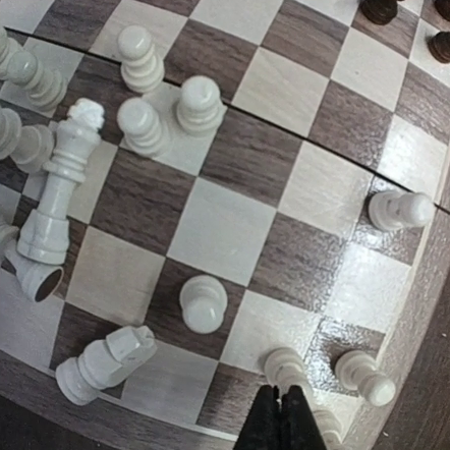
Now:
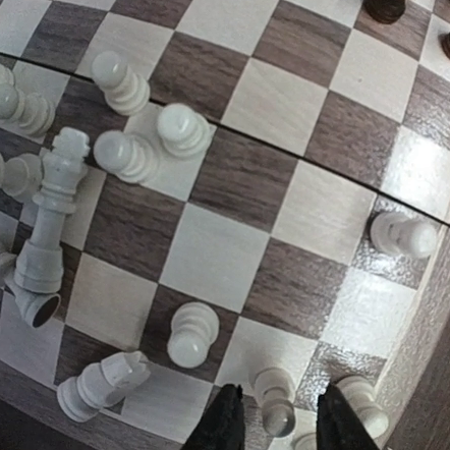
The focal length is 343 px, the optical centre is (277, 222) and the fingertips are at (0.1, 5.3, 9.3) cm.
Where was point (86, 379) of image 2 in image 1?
[88, 357]
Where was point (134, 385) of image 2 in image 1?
[140, 362]
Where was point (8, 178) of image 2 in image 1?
[21, 143]
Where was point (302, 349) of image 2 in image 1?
[307, 323]
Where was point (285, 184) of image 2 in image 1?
[291, 163]
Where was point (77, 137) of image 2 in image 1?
[93, 109]
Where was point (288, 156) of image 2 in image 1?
[293, 137]
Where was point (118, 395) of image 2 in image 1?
[123, 374]
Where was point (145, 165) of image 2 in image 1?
[159, 138]
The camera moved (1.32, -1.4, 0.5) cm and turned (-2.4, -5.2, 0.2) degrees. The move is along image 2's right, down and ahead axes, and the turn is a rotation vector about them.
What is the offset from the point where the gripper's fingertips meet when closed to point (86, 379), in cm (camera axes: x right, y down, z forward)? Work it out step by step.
Match in image 1: (88, 357)
Lens distortion: too large to triangulate
Depth by eye ≈ 9.8 cm
Right of the camera ≈ -6.6 cm
Down from the camera ≈ 5.4 cm
Offset = (right, down, depth) - fingertips = (-6.6, 5.4, 9.8) - (0.1, 5.3, 9.3) = (-6.7, 0.1, 0.5) cm
If I closed now, would that point be between the fingertips? no
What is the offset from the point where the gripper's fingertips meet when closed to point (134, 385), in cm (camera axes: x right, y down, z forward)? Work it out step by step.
Match in image 1: (140, 362)
Lens distortion: too large to triangulate
Depth by eye ≈ 10.6 cm
Right of the camera ≈ -5.1 cm
Down from the camera ≈ 5.8 cm
Offset = (right, down, depth) - fingertips = (-5.1, 5.8, 10.6) - (0.1, 5.3, 9.3) = (-5.2, 0.5, 1.3) cm
If I closed now, would that point be between the fingertips? no
